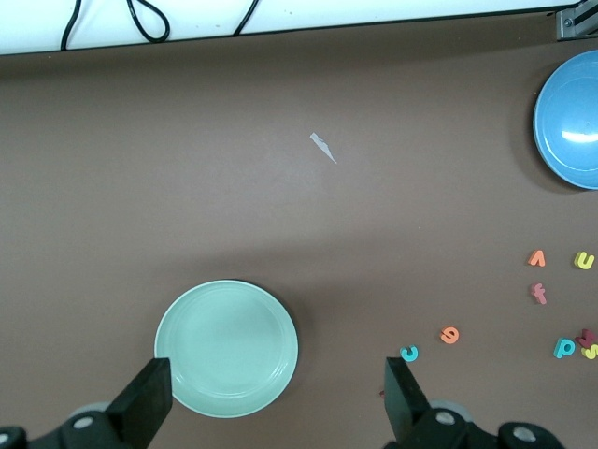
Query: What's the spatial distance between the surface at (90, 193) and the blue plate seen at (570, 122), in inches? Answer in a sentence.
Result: The distance from the surface at (90, 193) to the blue plate seen at (570, 122) is 27.5 in.
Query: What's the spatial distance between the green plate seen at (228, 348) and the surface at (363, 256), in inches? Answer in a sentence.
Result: The distance from the green plate seen at (228, 348) to the surface at (363, 256) is 9.3 in.
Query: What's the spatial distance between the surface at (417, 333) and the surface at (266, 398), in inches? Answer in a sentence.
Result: The distance from the surface at (417, 333) to the surface at (266, 398) is 9.5 in.
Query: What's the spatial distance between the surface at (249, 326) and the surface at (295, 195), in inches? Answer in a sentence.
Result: The distance from the surface at (249, 326) to the surface at (295, 195) is 7.9 in.
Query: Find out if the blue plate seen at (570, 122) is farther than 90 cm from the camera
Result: no
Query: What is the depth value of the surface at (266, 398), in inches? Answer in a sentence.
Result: The surface at (266, 398) has a depth from the camera of 20.2 in.
